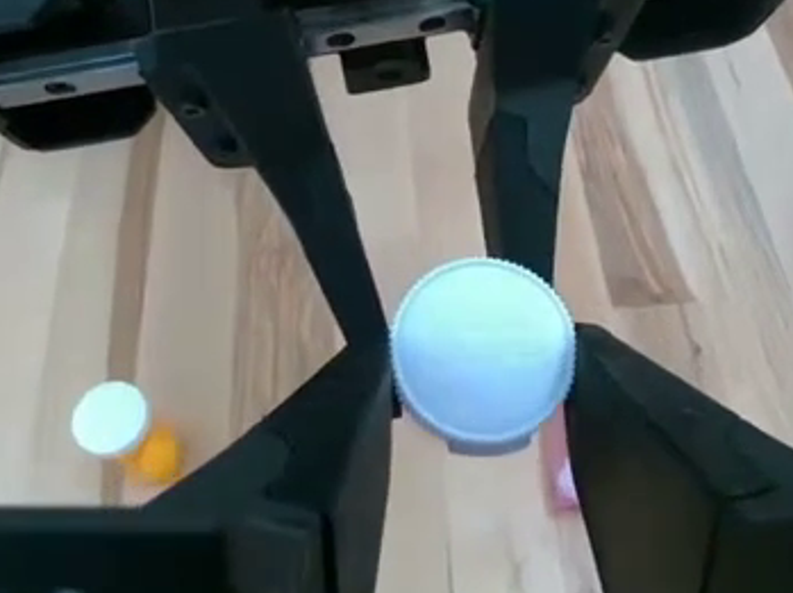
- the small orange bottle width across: 22 millimetres
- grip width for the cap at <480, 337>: 25 millimetres
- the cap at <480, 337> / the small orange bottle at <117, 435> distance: 200 millimetres
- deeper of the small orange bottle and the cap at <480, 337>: the small orange bottle
